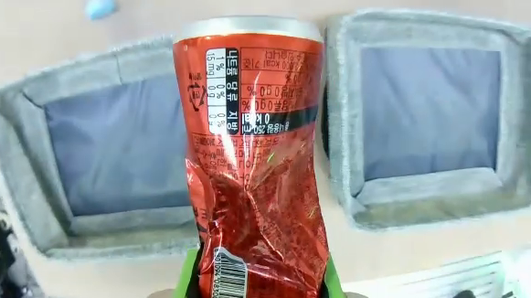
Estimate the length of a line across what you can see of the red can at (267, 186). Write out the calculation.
Real size ~ 4.4 cm
Edge pixels: (189, 189), (316, 185)
Apparent size = sqrt((316 - 189)**2 + (189 - 185)**2) = 127 px
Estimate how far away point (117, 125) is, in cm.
36.5
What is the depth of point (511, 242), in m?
0.41
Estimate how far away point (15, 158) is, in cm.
32.3
